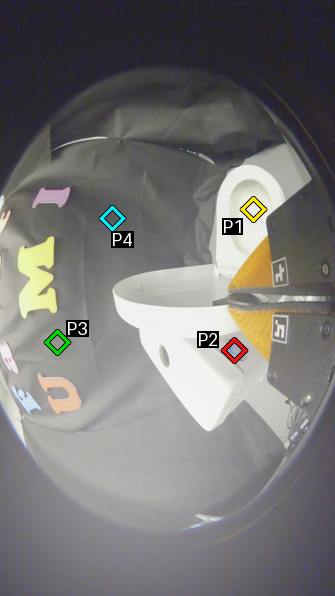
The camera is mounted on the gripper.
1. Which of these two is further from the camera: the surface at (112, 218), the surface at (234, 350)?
The surface at (112, 218)
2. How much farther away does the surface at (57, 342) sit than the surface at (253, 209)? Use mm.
Approximately 218 mm
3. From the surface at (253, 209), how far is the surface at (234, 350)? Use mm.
Approximately 533 mm
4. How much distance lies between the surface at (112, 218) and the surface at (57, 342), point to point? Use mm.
Approximately 837 mm
